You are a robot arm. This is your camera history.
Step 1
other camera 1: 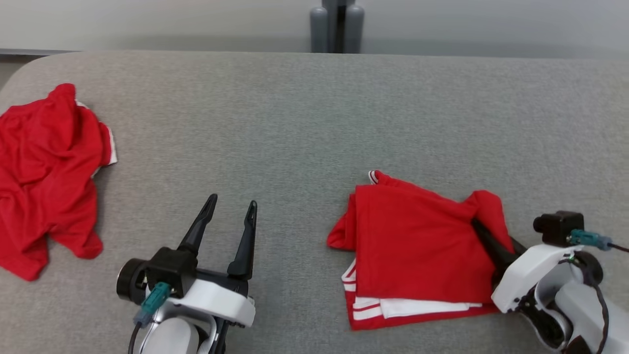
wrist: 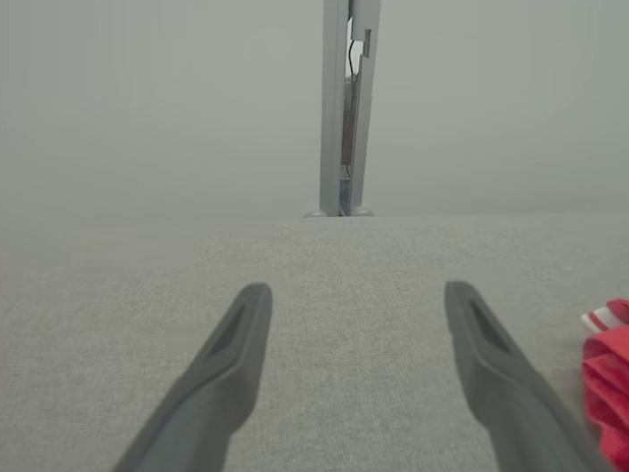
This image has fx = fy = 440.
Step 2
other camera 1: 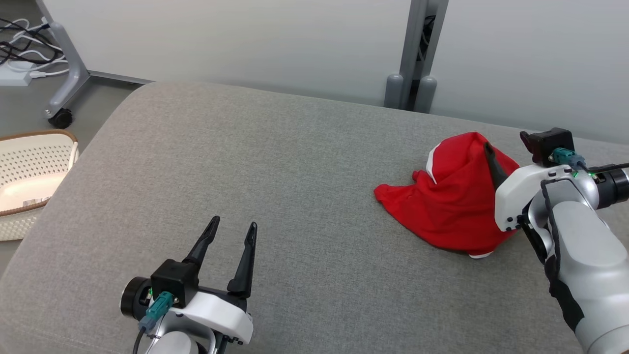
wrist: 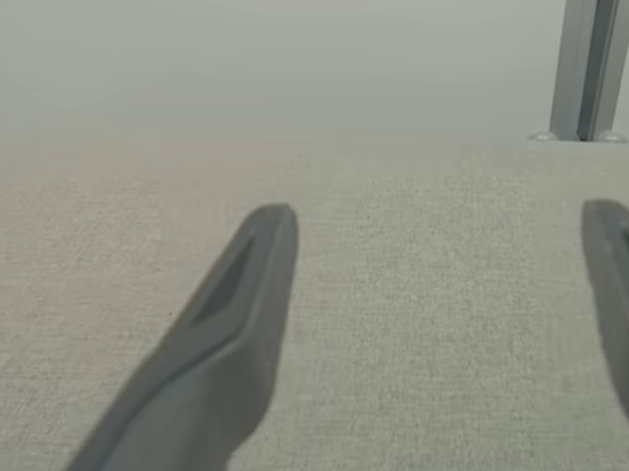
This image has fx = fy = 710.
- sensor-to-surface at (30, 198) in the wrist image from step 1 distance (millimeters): 671
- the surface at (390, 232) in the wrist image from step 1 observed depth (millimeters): 376
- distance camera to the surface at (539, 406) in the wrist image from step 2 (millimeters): 254
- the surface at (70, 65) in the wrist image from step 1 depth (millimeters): 588
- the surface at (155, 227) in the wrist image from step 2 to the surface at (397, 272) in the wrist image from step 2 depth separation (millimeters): 52
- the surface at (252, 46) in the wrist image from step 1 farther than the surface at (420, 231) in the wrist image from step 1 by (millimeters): 214
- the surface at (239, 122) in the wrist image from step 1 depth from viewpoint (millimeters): 637
